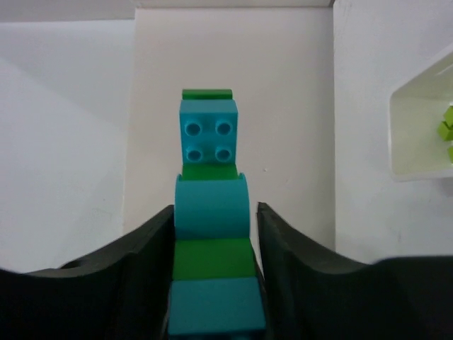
Someone named the side of the small yellow-green lego cube @ column 442, row 130 that the blue brick @ column 208, row 122 is on and got it right. Which side did they name, right or left? Return JSON.
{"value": "left"}
If a laser dot intended for the green brick @ column 219, row 258 fell on the small yellow-green lego cube @ column 442, row 130, would the dot be off to the left or right of where it should be? Return JSON.
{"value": "right"}
If a depth cutoff kept only the closer of the small yellow-green lego cube @ column 442, row 130 and the blue brick @ column 208, row 122, would the small yellow-green lego cube @ column 442, row 130 be cut out? Return JSON.
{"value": "yes"}
Of the statements the blue brick @ column 208, row 122 is nearer or the small yellow-green lego cube @ column 442, row 130 is nearer, regarding closeness to the lens, which one holds? Return JSON.
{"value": "the blue brick is nearer"}
